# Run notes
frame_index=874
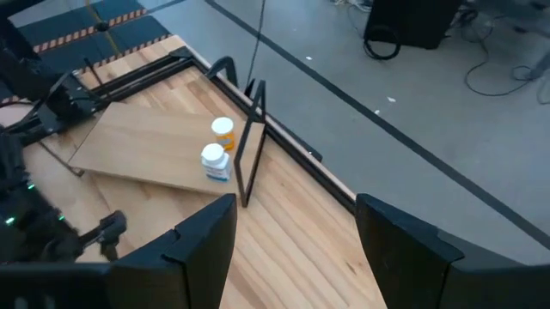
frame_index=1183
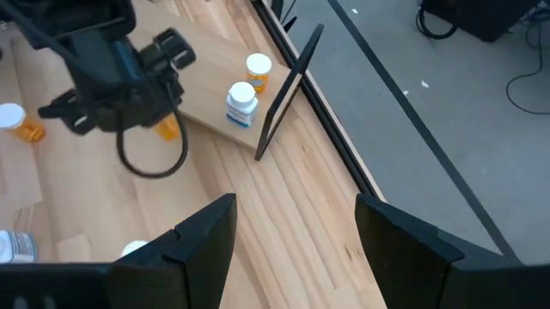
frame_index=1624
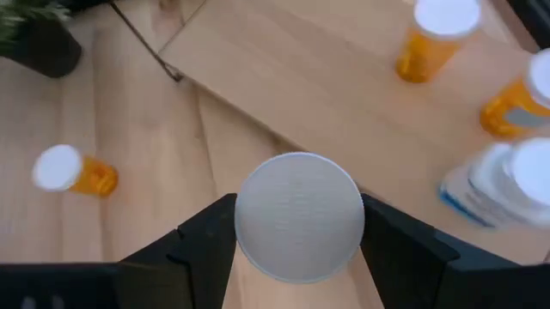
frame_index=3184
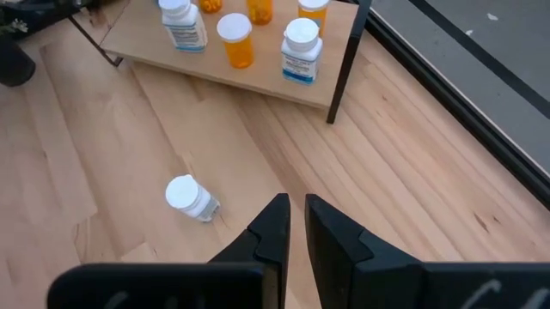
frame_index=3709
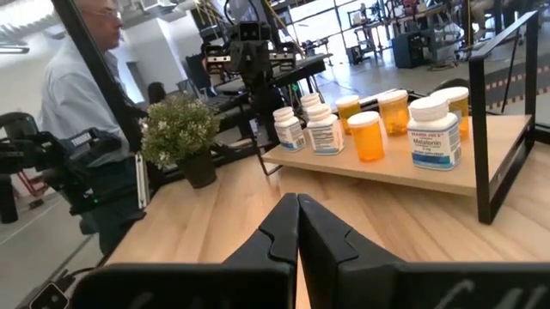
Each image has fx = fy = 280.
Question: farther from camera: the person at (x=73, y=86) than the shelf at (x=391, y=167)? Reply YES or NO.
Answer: YES

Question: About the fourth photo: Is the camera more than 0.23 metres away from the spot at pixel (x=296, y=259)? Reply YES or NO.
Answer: YES

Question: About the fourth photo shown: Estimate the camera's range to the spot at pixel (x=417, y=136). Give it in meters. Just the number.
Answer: 0.41

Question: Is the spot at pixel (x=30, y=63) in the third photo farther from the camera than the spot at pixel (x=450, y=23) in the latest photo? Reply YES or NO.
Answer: NO

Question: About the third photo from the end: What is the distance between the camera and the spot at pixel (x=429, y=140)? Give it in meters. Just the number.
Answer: 0.25

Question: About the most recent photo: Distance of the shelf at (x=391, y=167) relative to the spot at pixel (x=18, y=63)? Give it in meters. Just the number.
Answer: 3.35

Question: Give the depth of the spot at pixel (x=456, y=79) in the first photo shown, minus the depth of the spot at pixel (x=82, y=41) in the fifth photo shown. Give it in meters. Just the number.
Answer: 1.47

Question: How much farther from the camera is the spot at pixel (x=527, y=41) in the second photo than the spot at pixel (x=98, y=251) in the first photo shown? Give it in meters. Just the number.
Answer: 1.60

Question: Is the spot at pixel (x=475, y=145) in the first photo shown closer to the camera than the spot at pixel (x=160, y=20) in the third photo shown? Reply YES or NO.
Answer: NO

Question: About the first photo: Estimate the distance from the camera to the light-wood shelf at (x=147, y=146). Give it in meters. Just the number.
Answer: 0.64

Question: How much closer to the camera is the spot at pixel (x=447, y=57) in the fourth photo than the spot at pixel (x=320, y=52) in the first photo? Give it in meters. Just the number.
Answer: 0.82

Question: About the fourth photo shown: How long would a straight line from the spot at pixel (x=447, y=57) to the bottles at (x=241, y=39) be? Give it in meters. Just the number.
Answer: 1.51

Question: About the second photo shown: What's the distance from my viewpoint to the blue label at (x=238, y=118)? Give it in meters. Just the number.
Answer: 0.49

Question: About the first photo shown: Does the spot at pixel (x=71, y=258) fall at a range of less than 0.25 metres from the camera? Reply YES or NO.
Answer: NO

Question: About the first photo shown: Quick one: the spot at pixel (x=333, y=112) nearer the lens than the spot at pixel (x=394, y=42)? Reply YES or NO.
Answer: YES

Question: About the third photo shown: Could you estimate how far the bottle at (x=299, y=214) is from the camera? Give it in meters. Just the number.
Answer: 0.09

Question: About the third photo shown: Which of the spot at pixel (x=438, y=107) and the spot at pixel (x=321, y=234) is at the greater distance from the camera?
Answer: spot at pixel (x=438, y=107)

